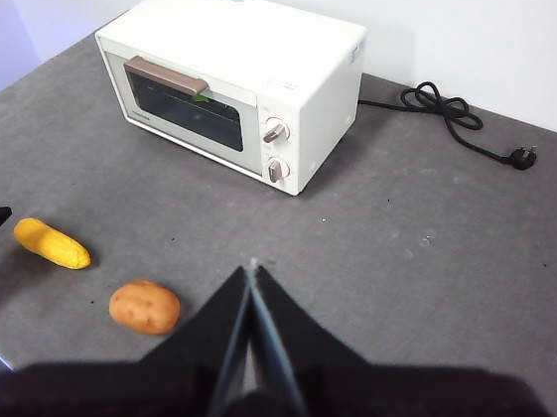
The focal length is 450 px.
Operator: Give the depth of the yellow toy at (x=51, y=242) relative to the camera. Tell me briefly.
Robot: The distance from the camera to the yellow toy at (x=51, y=242) is 63.6 centimetres.
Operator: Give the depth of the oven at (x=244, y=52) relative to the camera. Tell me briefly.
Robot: The distance from the camera to the oven at (x=244, y=52) is 62.8 centimetres.
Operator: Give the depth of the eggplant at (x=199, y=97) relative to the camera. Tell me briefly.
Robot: The distance from the camera to the eggplant at (x=199, y=97) is 64.9 centimetres.
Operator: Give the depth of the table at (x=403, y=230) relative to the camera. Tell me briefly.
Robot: The distance from the camera to the table at (x=403, y=230) is 66.3 centimetres.
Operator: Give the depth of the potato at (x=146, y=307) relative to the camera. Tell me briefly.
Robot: The distance from the camera to the potato at (x=146, y=307) is 54.7 centimetres.
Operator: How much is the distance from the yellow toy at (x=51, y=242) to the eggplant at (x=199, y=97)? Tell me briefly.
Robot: The estimated distance from the eggplant at (x=199, y=97) to the yellow toy at (x=51, y=242) is 29.5 centimetres.
